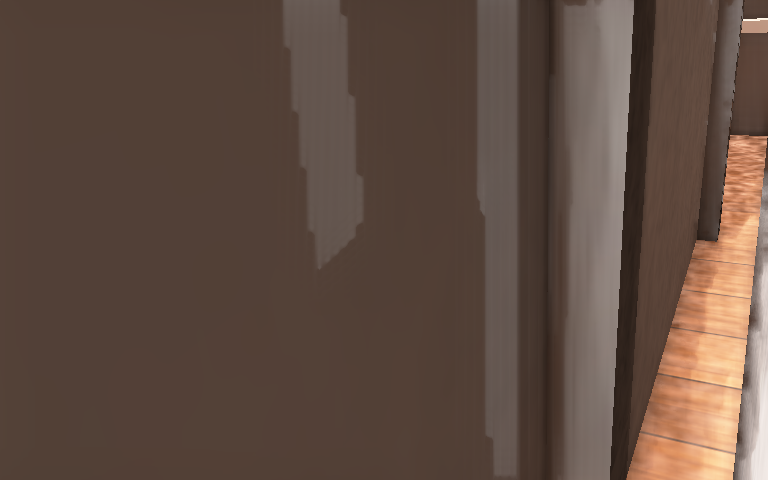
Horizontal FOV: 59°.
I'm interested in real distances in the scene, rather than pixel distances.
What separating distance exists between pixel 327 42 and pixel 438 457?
0.998 feet

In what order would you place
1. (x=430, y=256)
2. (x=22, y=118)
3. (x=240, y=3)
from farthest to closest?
(x=430, y=256)
(x=240, y=3)
(x=22, y=118)

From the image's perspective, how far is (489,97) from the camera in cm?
48.7

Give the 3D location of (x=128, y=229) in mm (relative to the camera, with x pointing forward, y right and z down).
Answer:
(217, -82, -3)

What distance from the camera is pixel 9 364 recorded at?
0.613 feet

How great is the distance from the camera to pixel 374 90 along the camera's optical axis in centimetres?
34.3

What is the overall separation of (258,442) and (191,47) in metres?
0.164

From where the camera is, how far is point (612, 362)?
0.688 metres

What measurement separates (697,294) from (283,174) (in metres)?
2.172

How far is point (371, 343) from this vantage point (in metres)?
0.371

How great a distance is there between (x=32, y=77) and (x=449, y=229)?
0.302 metres

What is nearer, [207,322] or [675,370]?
[207,322]

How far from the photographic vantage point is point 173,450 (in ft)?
0.808

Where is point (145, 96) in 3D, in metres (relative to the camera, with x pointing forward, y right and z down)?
(0.217, -0.076, -0.046)

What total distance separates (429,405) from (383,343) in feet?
0.301

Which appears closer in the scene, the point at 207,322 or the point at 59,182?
the point at 59,182

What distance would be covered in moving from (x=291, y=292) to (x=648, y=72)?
1.657 ft

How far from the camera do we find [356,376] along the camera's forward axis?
36.0cm

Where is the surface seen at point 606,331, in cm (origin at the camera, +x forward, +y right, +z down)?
(67.8, 22.2, 9.1)

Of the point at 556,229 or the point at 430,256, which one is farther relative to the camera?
the point at 556,229

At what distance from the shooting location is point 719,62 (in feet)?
7.593

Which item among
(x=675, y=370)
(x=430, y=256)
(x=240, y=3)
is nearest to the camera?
(x=240, y=3)

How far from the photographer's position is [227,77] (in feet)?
0.818
